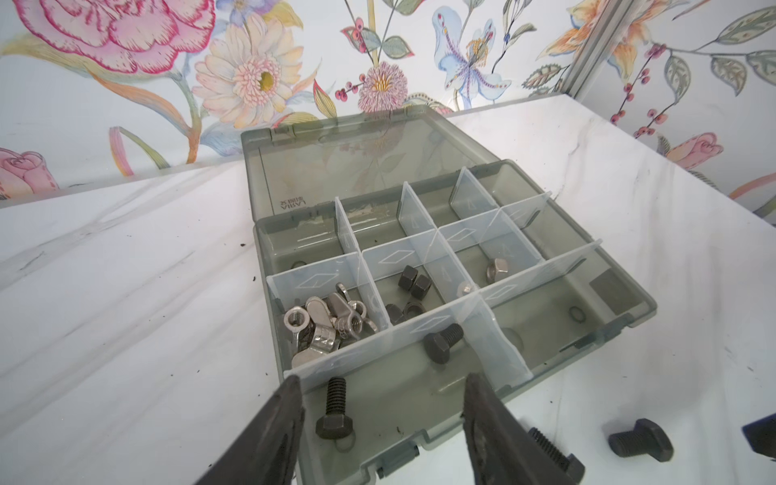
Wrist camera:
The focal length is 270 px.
- the silver nut at (x=499, y=265) approach depth from the jaw tips (cm): 16
- lateral correction for the threaded shank at (x=335, y=391): left
- the short black hex-head screw at (x=648, y=440) alignment move from the gripper's centerline (cm; positive means right and up): 19, -13
- the silver nut at (x=499, y=265) left-right relation to gripper: right
